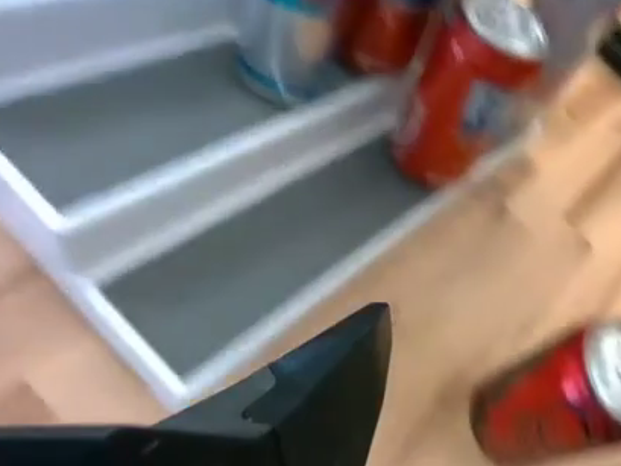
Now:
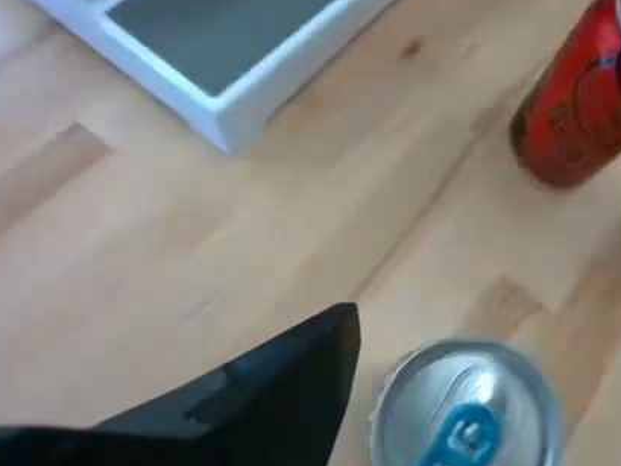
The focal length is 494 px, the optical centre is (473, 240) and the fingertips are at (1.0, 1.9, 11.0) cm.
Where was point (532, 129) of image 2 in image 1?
[493, 422]
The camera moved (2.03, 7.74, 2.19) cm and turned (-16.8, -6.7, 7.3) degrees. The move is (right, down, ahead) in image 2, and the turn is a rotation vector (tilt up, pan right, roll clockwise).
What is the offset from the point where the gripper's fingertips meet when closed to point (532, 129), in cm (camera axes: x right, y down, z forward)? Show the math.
In image 1: (493, 422)
Lens distortion: small
With the camera's turn undone = (493, 422) rotated by (16.8, 6.7, -7.3) degrees = (562, 264)
Disparity in y = 264 - 129 = 135 px
Pixels from centre = 264 - 240 = 24 px
Depth = (focal length · move down - pixels from centre · move ahead) / disparity = (494 · 7.74 - 24 · 2.19) / 135 = (3823.56 - 52.56) / 135 = 3771 / 135 = 27.9 cm
Right of the camera = (x - centre x) · depth / focal length = (532 - 473) · 27.9 / 494 = 3.3 cm
Down from the camera = (y - centre y) · depth / focal length = (129 - 240) · 27.9 / 494 = -6.3 cm
From the fingertips = (right, down, depth) - fingertips = (3.3, -6.3, 27.9) - (1.0, 1.9, 11.0) = (2.3, -8.2, 16.9) cm
Would closing now pinch that exact spot? no
